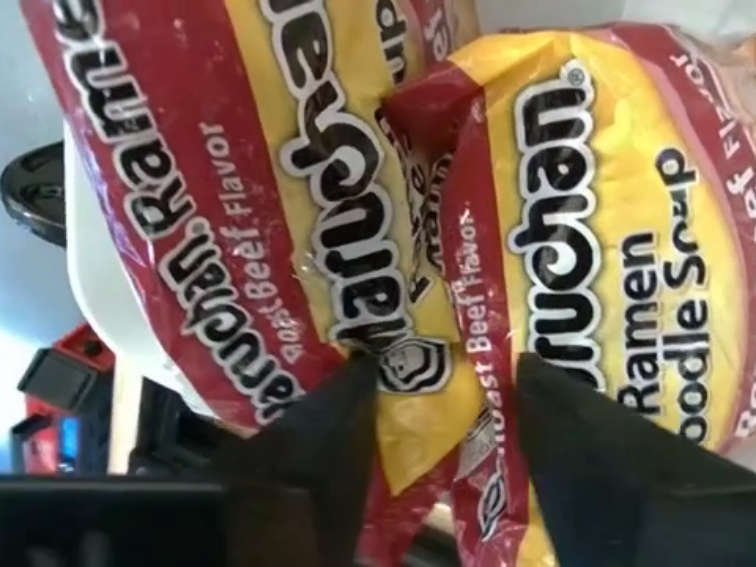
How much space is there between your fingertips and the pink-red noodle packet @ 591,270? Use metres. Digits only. 0.036
